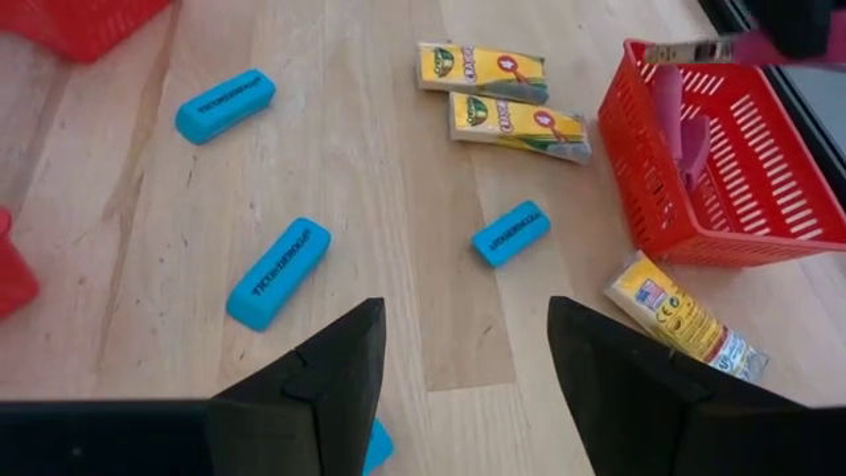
- Looking at the picture, what's the actual width of the blue block seen at (521, 225), in meters? Just the number.
= 0.022
- The yellow pack seen at (495, 120) or the light-blue eraser block seen at (266, 288), which one's closer?
= light-blue eraser block
- For my lab report, what is the width of the light-blue eraser block seen at (266, 288), in meters? Just the number.
= 0.023
- What distance separates the blue block seen at (521, 225) from the camera, in meters? Just the number.
= 0.252
- From the yellow pack seen at (495, 120), how far is the light-blue eraser block seen at (266, 288), in meters? Just the number.
= 0.171
